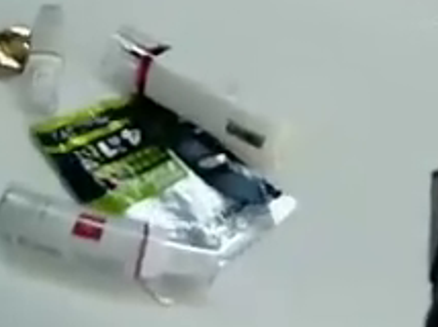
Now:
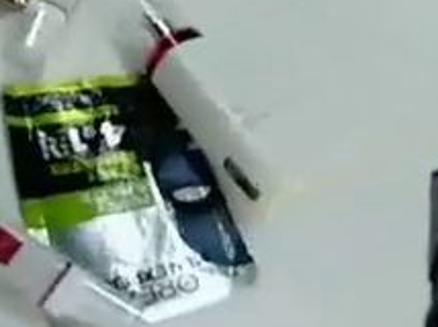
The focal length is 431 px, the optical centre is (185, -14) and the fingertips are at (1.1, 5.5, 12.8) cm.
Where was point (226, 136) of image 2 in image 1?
[220, 108]
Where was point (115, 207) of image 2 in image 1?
[157, 186]
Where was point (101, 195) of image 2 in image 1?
[142, 180]
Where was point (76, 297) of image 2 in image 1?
[164, 256]
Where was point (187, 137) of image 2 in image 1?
[191, 126]
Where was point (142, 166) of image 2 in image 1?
[165, 152]
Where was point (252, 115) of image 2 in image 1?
[232, 84]
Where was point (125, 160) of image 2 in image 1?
[150, 151]
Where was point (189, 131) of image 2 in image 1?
[190, 121]
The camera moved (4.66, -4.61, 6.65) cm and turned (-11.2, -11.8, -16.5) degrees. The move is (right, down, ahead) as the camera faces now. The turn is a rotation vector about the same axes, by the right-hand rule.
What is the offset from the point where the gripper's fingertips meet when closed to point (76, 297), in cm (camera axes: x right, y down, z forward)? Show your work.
In image 1: (164, 256)
Lens distortion: too large to triangulate
Depth by eye ≈ 16.0 cm
Right of the camera ≈ -5.2 cm
Down from the camera ≈ 14.8 cm
Offset = (right, down, depth) - fingertips = (-5.2, 14.8, 16.0) - (1.1, 5.5, 12.8) = (-6.3, 9.3, 3.2) cm
Between the fingers? no
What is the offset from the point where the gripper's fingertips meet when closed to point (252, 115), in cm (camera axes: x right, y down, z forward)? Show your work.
In image 1: (232, 84)
Lens distortion: small
Corrected for the turn = (232, 84) rotated by (11.2, 11.8, 16.5) degrees = (303, 23)
Disparity in y = 23 - 115 = -92 px
Pixels from centre = 23 - (-14) = 37 px
Depth = (focal length × move down - pixels from centre × move ahead) / disparity = (431 × (-4.61) - 37 × 6.65) / (-92) = (-1986.91 - 246.05) / (-92) = -2232.96 / (-92) = 24.3 cm
Right of the camera ≈ 3.9 cm
Down from the camera ≈ 7.6 cm
Offset = (right, down, depth) - fingertips = (3.9, 7.6, 24.3) - (1.1, 5.5, 12.8) = (2.8, 2.1, 11.5) cm
Between the fingers? no
